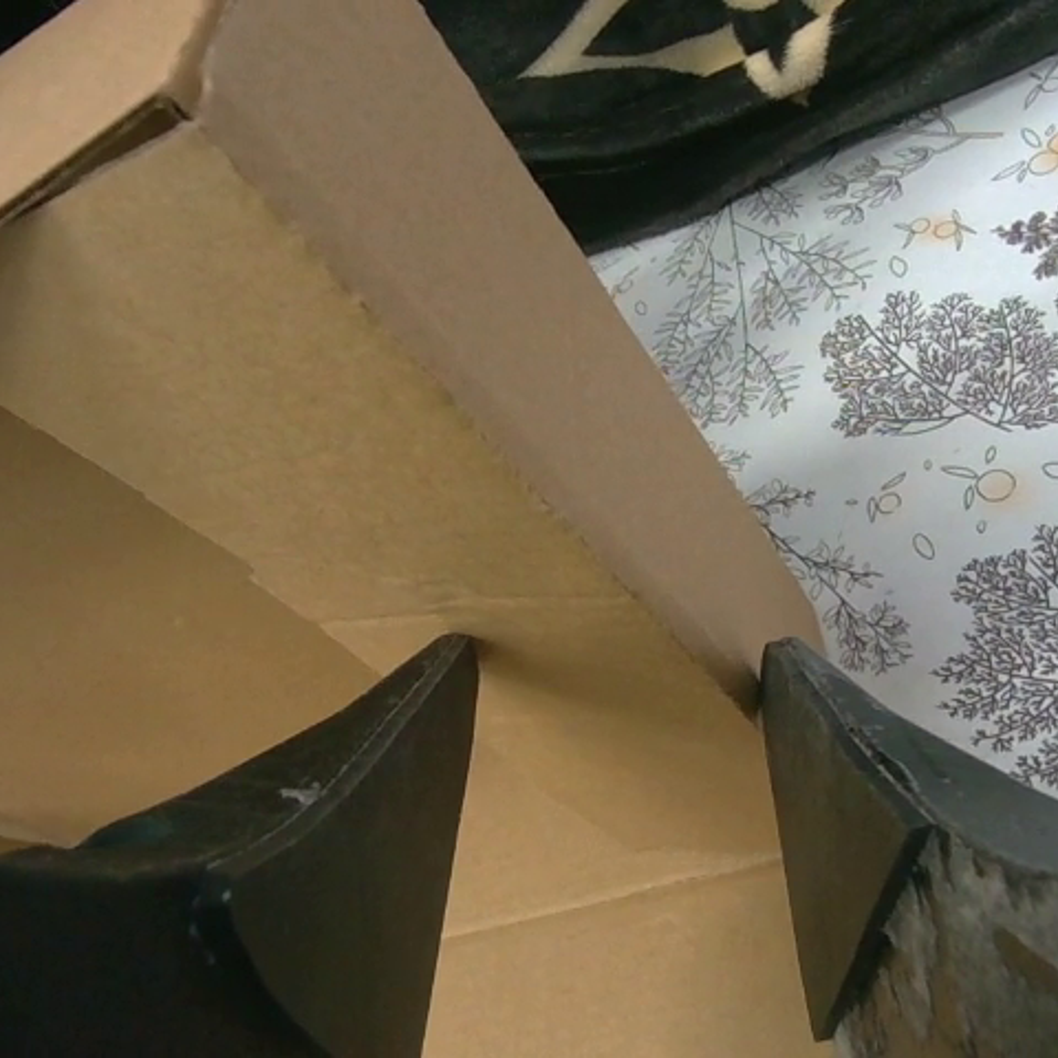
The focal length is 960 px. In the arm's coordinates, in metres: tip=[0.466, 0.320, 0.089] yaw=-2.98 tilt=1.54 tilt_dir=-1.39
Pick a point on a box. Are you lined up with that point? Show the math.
Box: at (181, 413)
Going straight down, the gripper lands at: (616, 657)
Error right in the image: about -0.017 m
Error up in the image: about -0.002 m
Image right, in the arm's axes = (cos(yaw), sin(yaw)) = (cos(-2.98), sin(-2.98)) = (-0.987, -0.161)
Image up, in the arm's axes = (-sin(yaw), cos(yaw)) = (0.161, -0.987)
Move = error right * image right + error up * image up = -0.017 * (-0.987, -0.161) + (-0.002) * (0.161, -0.987) = (0.016, 0.005) m
New position = tip + move = (0.466, 0.320) + (0.016, 0.005) = (0.482, 0.325) m
Distance to move = sqrt(0.016^2 + 0.005^2) = 0.017 m
Lined up (within 0.02 m)? 0.017 < 0.02, so yes
